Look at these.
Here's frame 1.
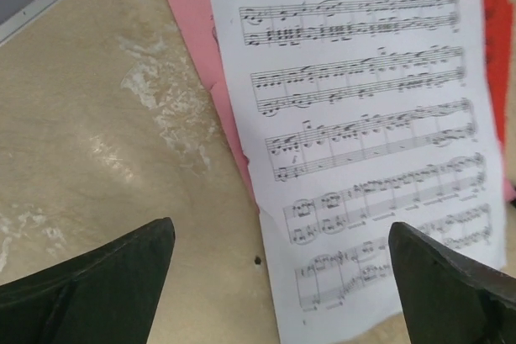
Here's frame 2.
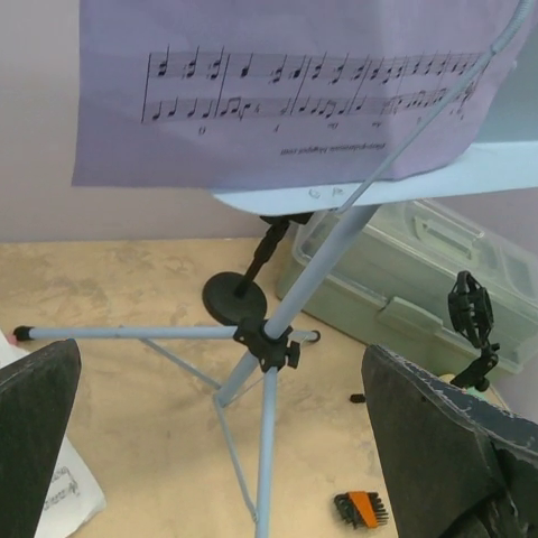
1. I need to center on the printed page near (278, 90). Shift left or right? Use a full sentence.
In this image, the printed page near (278, 90) sits on the gripper's right.
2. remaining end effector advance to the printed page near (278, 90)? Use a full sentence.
The approach depth from the fingertips to the printed page near (278, 90) is about 7.5 centimeters.
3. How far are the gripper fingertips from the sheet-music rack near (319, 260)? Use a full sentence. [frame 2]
The sheet-music rack near (319, 260) sits 27.1 centimeters from the gripper's fingertips.
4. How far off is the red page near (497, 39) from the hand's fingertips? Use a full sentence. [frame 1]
Measured from the fingertips, the red page near (497, 39) is 26.7 centimeters away.
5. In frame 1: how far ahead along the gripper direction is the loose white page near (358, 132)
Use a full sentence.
Counting only the direction the gripper points, the loose white page near (358, 132) is ahead of the jaw tips by 10.9 centimeters.
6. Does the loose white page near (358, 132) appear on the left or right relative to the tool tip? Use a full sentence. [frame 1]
The loose white page near (358, 132) lies to the gripper's right.
